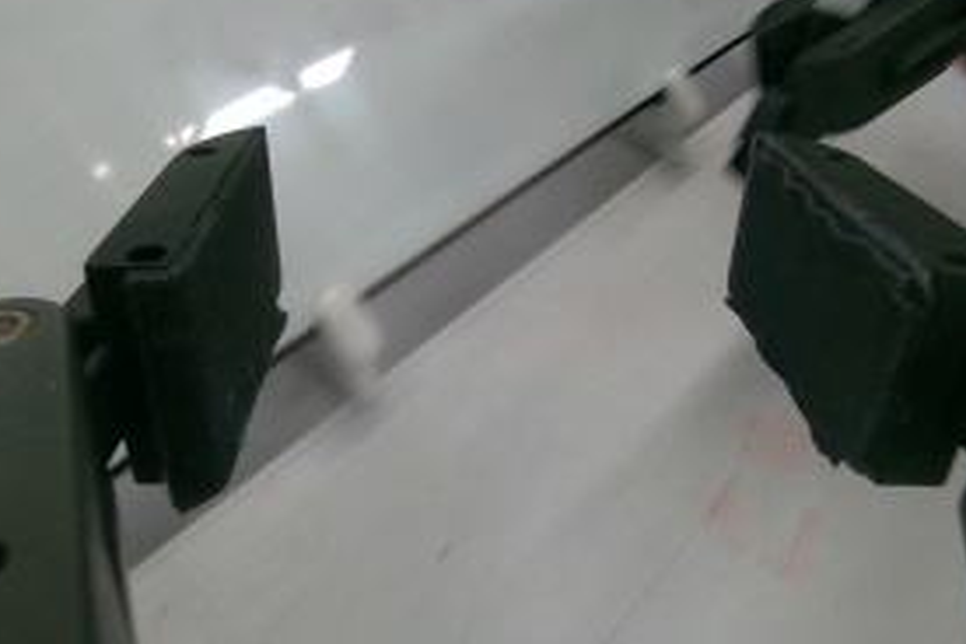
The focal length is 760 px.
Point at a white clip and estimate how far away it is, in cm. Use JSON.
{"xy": [351, 334], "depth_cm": 20.5}
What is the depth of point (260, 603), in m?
0.185
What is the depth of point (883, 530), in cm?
21.4
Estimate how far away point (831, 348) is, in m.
0.088
